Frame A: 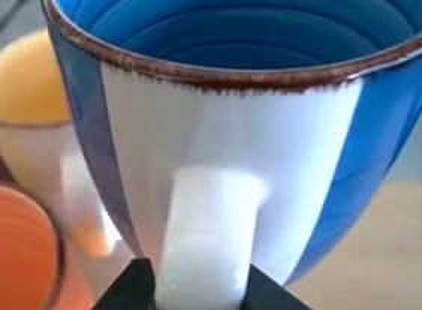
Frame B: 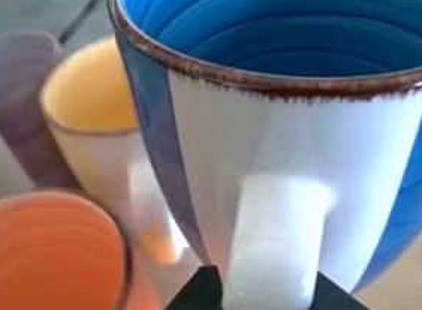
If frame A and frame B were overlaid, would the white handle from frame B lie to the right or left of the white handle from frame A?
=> Right
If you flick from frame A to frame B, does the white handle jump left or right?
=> Right
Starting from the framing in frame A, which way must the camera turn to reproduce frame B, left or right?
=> Left
